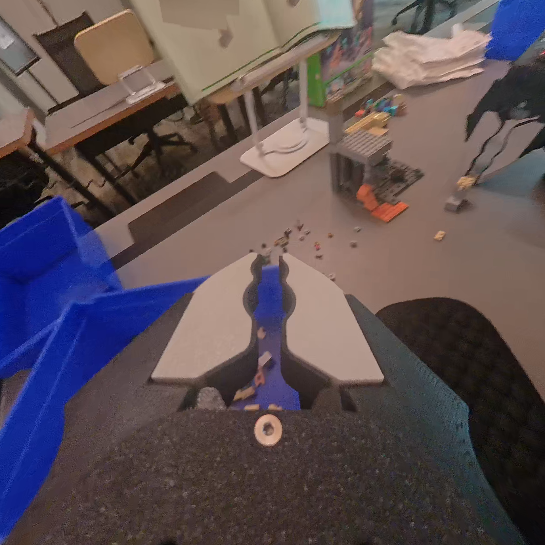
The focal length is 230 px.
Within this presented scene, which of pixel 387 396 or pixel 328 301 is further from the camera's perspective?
pixel 328 301

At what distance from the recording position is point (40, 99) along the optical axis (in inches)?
132.82

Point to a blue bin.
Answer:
(59, 309)

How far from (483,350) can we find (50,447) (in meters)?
0.460

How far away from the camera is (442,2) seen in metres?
2.608

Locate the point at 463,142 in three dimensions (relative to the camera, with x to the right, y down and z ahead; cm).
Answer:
(35.9, -24.5, 42.9)

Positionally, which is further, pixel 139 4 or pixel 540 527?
pixel 139 4

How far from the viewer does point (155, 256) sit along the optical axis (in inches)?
18.29

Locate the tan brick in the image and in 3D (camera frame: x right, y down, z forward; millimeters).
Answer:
[466, 181], at (280, -132, 331)

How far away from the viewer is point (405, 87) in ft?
1.849

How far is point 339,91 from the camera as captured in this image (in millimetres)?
618

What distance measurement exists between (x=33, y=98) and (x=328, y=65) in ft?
16.195

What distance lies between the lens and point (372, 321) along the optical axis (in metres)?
0.083

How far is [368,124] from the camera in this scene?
37.0cm

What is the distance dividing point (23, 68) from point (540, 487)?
300.2cm

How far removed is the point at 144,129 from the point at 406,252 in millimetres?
1777

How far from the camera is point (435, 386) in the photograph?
0.062 metres

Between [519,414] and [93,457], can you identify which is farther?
[519,414]

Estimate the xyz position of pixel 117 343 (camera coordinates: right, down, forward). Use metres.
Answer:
(-0.231, 0.106, 0.340)
